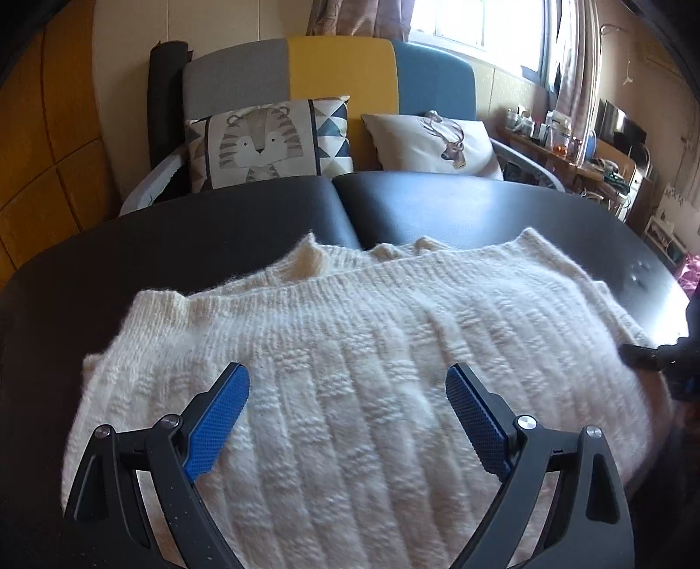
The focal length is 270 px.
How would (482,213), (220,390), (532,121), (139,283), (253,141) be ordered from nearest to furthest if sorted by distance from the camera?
(220,390)
(139,283)
(482,213)
(253,141)
(532,121)

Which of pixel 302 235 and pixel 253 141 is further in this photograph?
pixel 253 141

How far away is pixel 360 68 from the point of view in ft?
2.205

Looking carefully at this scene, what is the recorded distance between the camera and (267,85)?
646mm

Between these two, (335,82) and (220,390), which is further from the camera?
(335,82)

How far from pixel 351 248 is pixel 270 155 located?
1.869ft

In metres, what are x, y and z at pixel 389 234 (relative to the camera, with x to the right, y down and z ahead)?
(0.047, -0.061, 0.285)

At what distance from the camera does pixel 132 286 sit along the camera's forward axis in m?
0.227

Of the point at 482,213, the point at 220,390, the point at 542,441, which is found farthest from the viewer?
the point at 482,213

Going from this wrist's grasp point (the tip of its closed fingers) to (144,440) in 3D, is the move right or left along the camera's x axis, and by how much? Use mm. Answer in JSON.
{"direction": "left", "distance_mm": 62}

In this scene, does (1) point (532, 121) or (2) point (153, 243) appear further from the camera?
(1) point (532, 121)

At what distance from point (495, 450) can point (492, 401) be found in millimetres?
19

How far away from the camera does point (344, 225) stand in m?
0.297

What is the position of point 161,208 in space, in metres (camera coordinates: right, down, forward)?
(-0.304, -0.136, 0.351)

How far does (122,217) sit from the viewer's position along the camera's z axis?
34.3cm

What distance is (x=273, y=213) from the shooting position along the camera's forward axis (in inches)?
12.45

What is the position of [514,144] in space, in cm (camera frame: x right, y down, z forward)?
(92.5, -80.4, 109.4)

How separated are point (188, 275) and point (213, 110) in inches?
29.40

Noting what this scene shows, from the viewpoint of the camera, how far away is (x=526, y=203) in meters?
0.388

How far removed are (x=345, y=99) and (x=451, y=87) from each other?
0.463 meters

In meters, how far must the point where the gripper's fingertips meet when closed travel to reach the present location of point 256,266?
0.153

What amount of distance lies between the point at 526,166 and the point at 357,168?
0.605 m

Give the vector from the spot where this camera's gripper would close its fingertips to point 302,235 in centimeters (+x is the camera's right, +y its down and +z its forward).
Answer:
(-4.6, -9.4, 15.0)

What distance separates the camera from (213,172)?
2.119 ft

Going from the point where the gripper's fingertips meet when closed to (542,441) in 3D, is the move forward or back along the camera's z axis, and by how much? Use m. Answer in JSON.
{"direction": "back", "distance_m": 0.078}

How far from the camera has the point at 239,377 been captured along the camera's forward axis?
0.105 metres

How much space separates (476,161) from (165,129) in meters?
1.104
